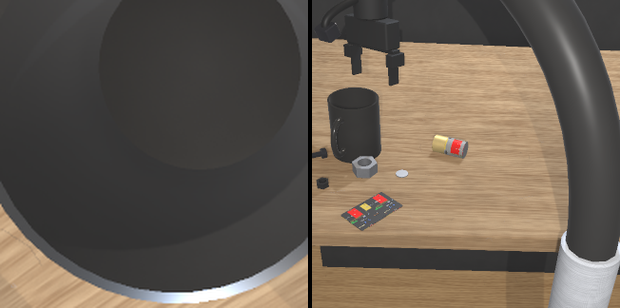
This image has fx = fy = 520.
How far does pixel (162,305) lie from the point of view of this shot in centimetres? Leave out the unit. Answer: 25.2
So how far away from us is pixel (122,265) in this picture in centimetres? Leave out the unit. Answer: 13.6
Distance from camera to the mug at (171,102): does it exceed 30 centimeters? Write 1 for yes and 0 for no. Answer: 0
